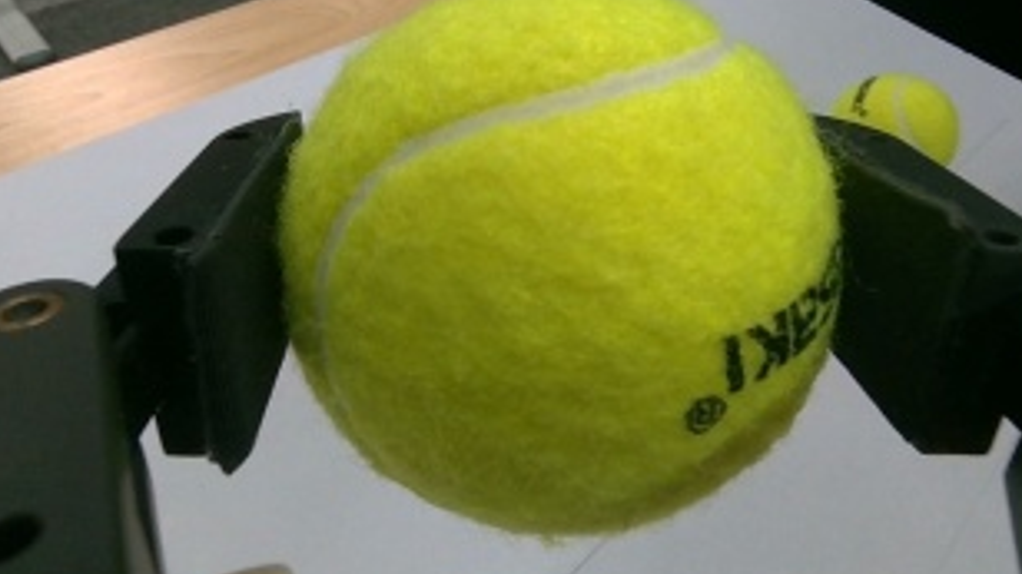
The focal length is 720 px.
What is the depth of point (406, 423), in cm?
7.8
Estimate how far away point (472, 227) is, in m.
0.070
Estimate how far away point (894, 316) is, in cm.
8.8
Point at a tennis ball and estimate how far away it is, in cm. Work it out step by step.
Position in the image: (894, 101)
Edges: (856, 87), (956, 131)
Span in the image = √((956 - 856)² + (131 - 87)²) = 109 px
Real span ≈ 5.4 cm
Distance from the camera = focal length × real span / span in the image = 720 × 5.4 / 109 = 35.7 cm
